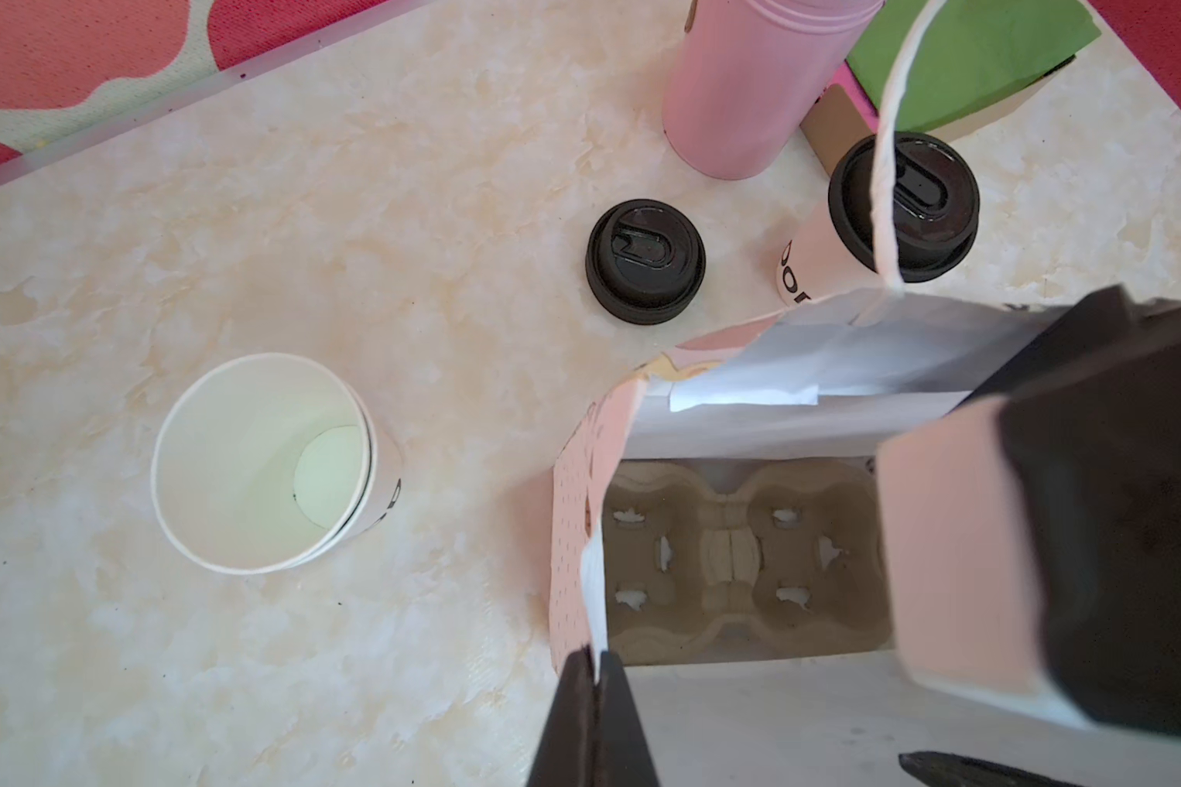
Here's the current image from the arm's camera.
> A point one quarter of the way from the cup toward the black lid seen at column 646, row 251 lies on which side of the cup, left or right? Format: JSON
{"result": "right"}
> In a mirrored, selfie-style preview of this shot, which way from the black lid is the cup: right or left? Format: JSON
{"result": "right"}
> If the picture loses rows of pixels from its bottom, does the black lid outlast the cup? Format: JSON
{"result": "yes"}
